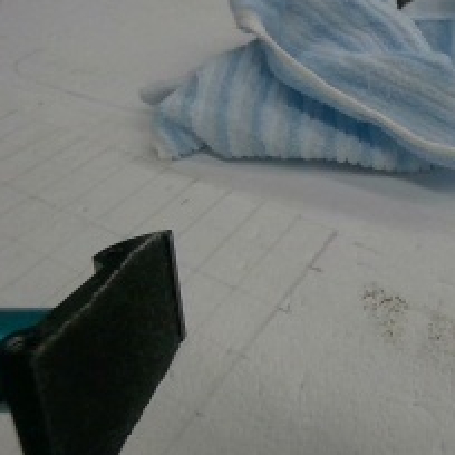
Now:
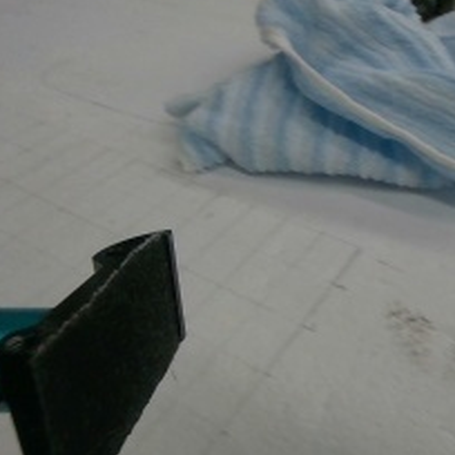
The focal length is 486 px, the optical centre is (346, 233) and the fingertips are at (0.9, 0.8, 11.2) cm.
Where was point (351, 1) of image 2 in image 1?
out of view
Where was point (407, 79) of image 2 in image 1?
[381, 61]
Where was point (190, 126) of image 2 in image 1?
[165, 112]
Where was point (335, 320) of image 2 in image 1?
[311, 301]
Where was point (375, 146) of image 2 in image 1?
[351, 129]
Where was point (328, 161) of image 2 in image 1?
[305, 146]
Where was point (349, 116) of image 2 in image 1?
[325, 100]
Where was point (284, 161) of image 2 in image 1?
[260, 146]
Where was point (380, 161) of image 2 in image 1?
[356, 145]
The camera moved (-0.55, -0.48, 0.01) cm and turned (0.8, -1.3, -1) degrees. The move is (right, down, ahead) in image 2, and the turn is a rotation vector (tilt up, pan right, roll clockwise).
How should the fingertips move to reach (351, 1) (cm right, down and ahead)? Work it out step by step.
Same point in image 1: out of view, so can't triangulate
Depth by eye ~ 23.3 cm
Right of the camera = (x - centre x) * depth / focal length = (351 - 346) * 23.3 / 486 = 0.2 cm
Down from the camera = (y - centre y) * depth / focal length = (1 - 233) * 23.3 / 486 = -11.1 cm
Offset = (right, down, depth) - fingertips = (0.2, -11.1, 23.3) - (0.9, 0.8, 11.2) = (-0.7, -11.9, 12.1) cm
Would the fingertips close on that exact spot? no
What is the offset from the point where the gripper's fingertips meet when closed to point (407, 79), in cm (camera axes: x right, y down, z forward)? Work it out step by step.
Same point in image 1: (381, 61)
Lens distortion: small
With the camera's turn undone = (381, 61) rotated by (-0.8, 1.3, 1) degrees = (395, 69)
Shift in x = 395 - 407 = -12 px
Pixels from centre = 395 - 346 = 49 px
Depth = (focal length * move right - pixels from centre * move ahead) / shift = (486 * (-0.55) - 49 * 0.01) / (-12) = (-267.3 - 0.49) / (-12) = -267.79 / (-12) = 22.3 cm
Right of the camera = (x - centre x) * depth / focal length = (407 - 346) * 22.3 / 486 = 2.8 cm
Down from the camera = (y - centre y) * depth / focal length = (79 - 233) * 22.3 / 486 = -7.1 cm
Offset = (right, down, depth) - fingertips = (2.8, -7.1, 22.3) - (0.9, 0.8, 11.2) = (1.9, -7.9, 11.1) cm
Would the fingertips close on that exact spot? no
